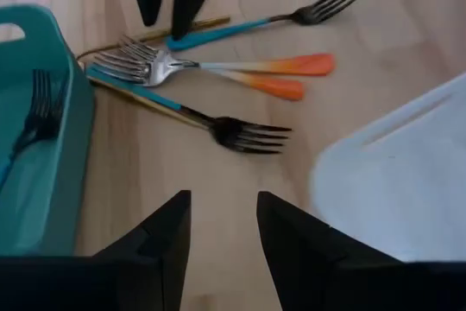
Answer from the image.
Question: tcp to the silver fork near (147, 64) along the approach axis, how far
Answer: 180 mm.

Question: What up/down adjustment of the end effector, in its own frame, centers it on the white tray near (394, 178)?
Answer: Down 23 mm.

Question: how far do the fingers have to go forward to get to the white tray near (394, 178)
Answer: 80 mm.

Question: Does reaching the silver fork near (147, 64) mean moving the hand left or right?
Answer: Left.

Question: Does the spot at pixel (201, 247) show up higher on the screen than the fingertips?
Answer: No.

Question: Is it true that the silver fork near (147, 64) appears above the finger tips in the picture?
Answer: Yes.

